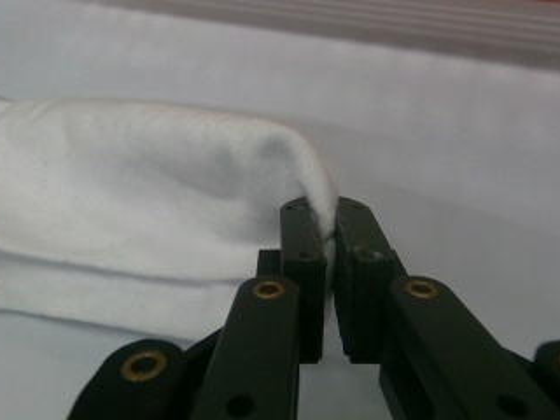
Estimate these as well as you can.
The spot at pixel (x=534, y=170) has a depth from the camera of 0.123 meters.
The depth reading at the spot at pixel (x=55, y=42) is 0.198 meters.
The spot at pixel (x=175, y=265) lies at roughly 0.135 meters from the camera.
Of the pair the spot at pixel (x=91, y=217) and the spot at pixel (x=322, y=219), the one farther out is the spot at pixel (x=91, y=217).
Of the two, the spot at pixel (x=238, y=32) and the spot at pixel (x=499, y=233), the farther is the spot at pixel (x=238, y=32).
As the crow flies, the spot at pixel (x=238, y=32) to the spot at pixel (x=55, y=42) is 0.102 meters.
